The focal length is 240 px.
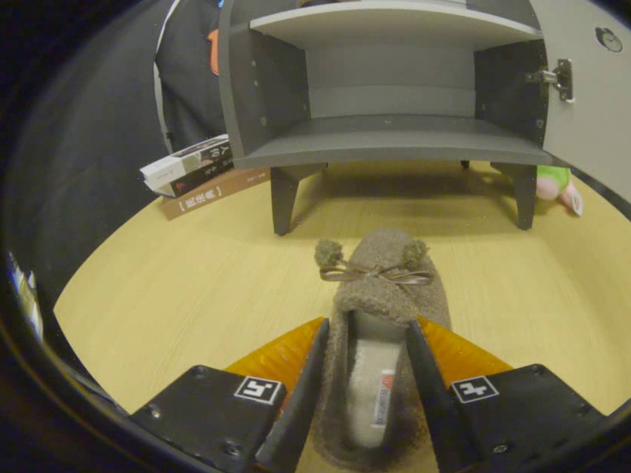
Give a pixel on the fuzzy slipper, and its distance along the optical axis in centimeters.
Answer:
(375, 305), 13.0 centimeters

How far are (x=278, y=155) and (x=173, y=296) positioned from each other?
22.9 centimetres

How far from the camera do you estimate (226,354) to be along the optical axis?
0.183 meters

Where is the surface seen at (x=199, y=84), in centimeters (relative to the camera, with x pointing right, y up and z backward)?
(-46.0, 59.7, -62.2)

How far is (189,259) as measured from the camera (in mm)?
318

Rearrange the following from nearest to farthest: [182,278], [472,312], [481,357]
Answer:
1. [481,357]
2. [472,312]
3. [182,278]

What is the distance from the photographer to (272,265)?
278 mm

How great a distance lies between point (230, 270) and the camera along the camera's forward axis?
0.928 feet

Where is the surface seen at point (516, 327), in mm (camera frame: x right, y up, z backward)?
(166, -96, -141)

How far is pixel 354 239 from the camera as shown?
290 millimetres

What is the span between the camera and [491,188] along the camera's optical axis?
0.340m

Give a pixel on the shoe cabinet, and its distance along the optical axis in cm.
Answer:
(394, 147), 19.7 cm

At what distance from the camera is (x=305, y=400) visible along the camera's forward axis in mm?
73

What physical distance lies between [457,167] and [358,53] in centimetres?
34.8

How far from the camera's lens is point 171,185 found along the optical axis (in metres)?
0.434

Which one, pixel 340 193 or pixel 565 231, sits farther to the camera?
pixel 340 193

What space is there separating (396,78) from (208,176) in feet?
1.489

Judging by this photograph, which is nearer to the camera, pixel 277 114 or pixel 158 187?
pixel 277 114

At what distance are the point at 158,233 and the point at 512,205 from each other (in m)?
0.641
